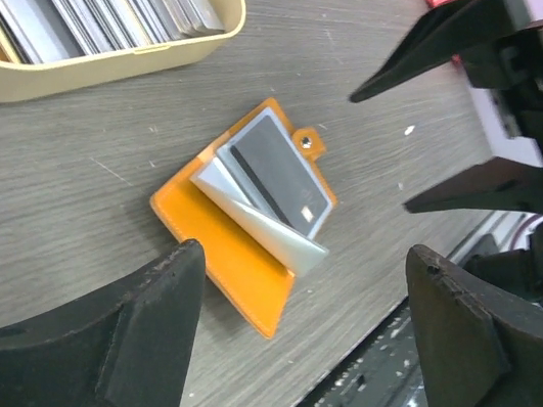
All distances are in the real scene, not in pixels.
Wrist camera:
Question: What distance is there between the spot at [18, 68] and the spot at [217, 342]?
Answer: 6.7in

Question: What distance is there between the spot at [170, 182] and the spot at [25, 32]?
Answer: 3.8in

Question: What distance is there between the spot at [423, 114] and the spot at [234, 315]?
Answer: 15.5in

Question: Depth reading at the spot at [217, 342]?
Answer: 10.3in

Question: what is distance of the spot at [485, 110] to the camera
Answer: 28.3in

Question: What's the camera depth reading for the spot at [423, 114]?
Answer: 21.6in

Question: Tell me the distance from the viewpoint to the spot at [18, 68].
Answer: 7.2in

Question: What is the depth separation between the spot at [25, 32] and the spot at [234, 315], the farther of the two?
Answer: 2.5in

